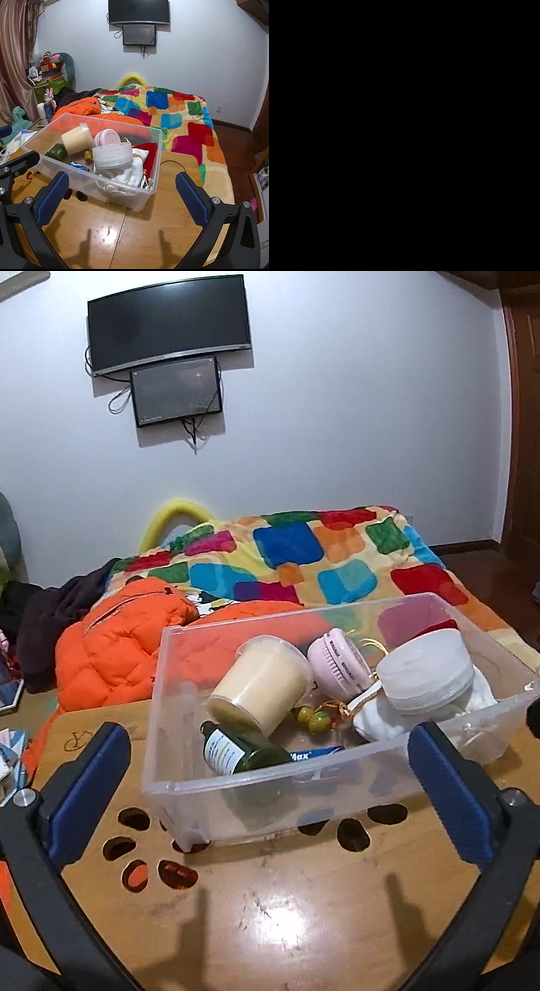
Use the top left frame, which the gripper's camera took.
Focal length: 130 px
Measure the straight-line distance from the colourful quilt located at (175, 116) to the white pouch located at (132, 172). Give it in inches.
Around 23.7 in.

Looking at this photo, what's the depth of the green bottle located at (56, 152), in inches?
Around 8.9 in.

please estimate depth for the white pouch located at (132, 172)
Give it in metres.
Around 0.190 m.

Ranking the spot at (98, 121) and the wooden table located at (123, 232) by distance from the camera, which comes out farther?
The spot at (98, 121).

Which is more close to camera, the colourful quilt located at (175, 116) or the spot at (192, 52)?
The colourful quilt located at (175, 116).

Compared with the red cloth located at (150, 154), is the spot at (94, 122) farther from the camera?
Yes.

